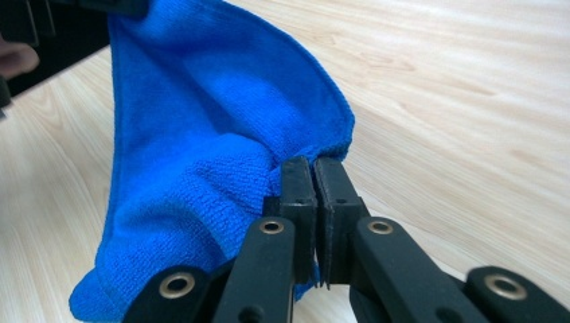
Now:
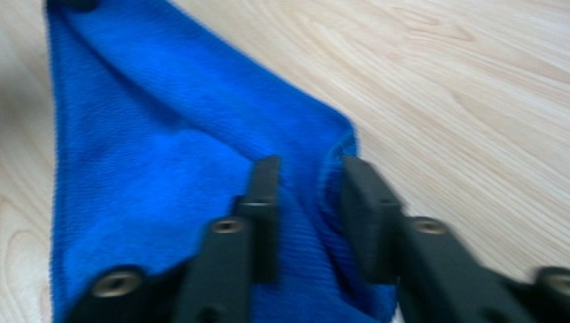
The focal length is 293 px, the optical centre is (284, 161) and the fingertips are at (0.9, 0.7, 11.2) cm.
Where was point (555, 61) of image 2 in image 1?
[467, 79]
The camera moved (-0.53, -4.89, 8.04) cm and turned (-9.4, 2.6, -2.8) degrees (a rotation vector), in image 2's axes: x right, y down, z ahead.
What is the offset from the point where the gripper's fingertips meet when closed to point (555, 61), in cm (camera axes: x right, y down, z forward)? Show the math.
Match in image 1: (467, 79)
Lens distortion: small
With the camera's turn undone = (467, 79) rotated by (9.4, -2.6, 2.8) degrees = (464, 37)
Parallax in x = 464 − 555 = -91 px
Pixels from centre = 464 − 284 = 180 px
Depth = (focal length × move right − pixels from centre × move ahead) / parallax = (293 × (-0.53) − 180 × 8.04) / (-91) = (-155.29 − 1447.2) / (-91) = -1602.49 / (-91) = 17.6 cm
Right of the camera = (x − centre x) × depth / focal length = (555 − 284) × 17.6 / 293 = 16.3 cm
Down from the camera = (y − centre y) × depth / focal length = (61 − 161) × 17.6 / 293 = -6.0 cm
From the fingertips = (right, down, depth) − fingertips = (16.3, -6.0, 17.6) − (0.9, 0.7, 11.2) = (15.4, -6.7, 6.4) cm
Between the fingers? no
